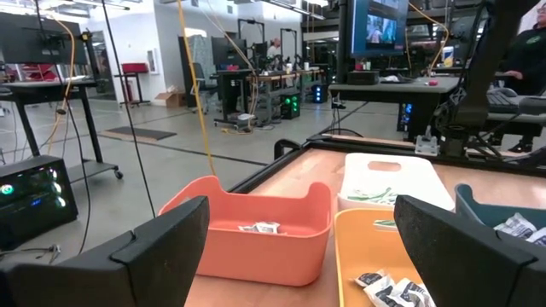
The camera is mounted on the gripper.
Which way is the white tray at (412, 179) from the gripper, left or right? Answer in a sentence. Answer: Horizontally, the white tray at (412, 179) is offset from the gripper to the right.
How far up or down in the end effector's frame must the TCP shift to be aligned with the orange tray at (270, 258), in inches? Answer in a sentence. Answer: The TCP, moving up or down in the gripper's own frame to center on the orange tray at (270, 258), needs to go 5.9 inches down.
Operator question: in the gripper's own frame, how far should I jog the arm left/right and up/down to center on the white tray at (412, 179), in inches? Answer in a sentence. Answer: Aligning the claw with the white tray at (412, 179) in the gripper frame takes 8.4 inches right and 5.3 inches down.
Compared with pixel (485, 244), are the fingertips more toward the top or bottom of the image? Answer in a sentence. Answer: The fingertips are nearer the top of the image than pixel (485, 244).
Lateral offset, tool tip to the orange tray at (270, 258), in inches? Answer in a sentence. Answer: In the left-right direction, the orange tray at (270, 258) is displaced from the claw by 0.6 inches left.
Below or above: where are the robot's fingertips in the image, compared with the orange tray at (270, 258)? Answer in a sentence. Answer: In the image, the robot's fingertips are above the orange tray at (270, 258).
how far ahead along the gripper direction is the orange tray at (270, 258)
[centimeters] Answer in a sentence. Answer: Counting only the direction the gripper points, the orange tray at (270, 258) is ahead of the jaw tips by 14.5 centimeters.
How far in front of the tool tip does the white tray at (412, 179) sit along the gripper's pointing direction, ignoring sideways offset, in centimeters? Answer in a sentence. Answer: The remaining forward travel before the fingers are even with the white tray at (412, 179) is 31.3 centimeters.
